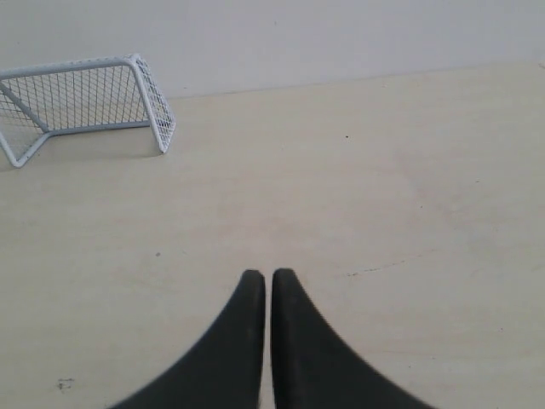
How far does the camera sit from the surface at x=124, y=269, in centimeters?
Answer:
Approximately 36.7 centimeters.
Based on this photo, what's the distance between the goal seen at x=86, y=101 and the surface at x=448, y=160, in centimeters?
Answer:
The distance is about 52.0 centimeters.
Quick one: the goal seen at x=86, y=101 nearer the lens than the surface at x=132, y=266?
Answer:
No.
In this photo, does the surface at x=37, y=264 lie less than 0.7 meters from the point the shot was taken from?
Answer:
Yes.
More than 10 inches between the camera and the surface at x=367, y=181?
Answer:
Yes.
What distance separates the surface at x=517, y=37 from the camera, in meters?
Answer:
Somewhere near 0.610 meters.
